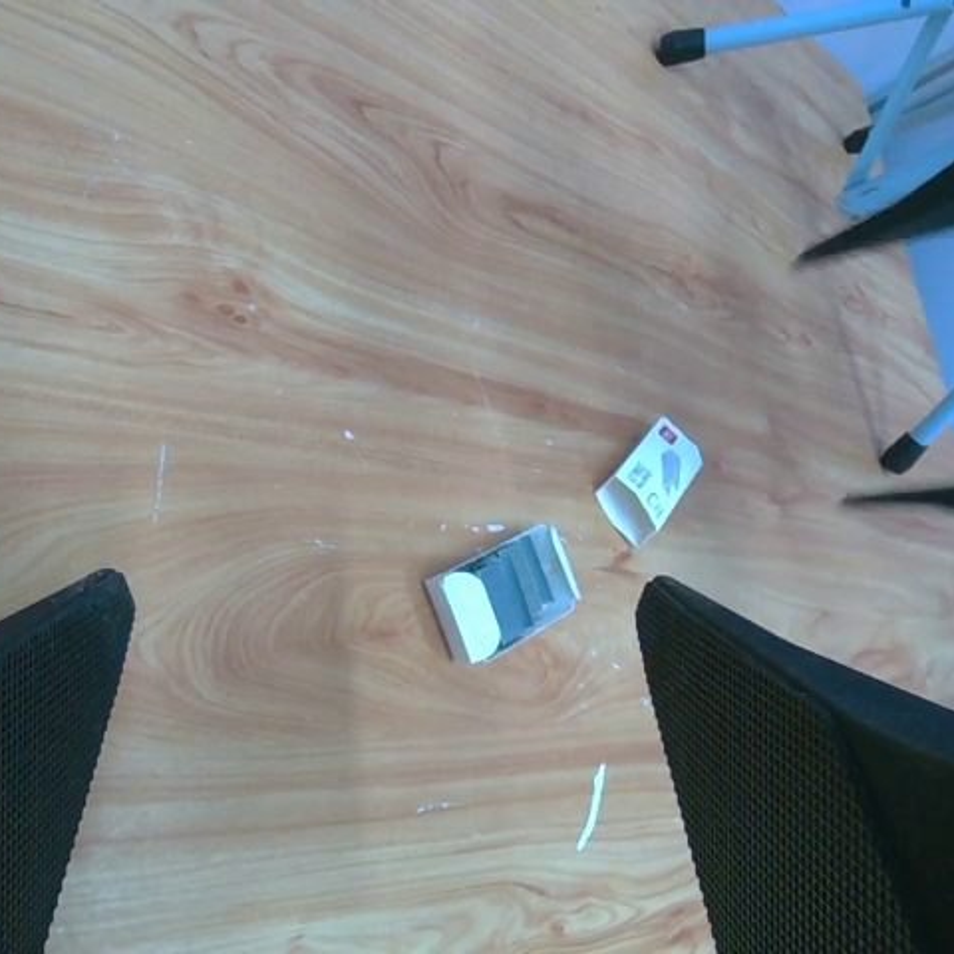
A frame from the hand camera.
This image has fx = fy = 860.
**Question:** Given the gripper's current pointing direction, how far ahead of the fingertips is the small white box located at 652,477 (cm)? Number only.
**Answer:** 15.4

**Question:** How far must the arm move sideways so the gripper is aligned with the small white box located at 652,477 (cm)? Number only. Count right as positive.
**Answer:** 11.0

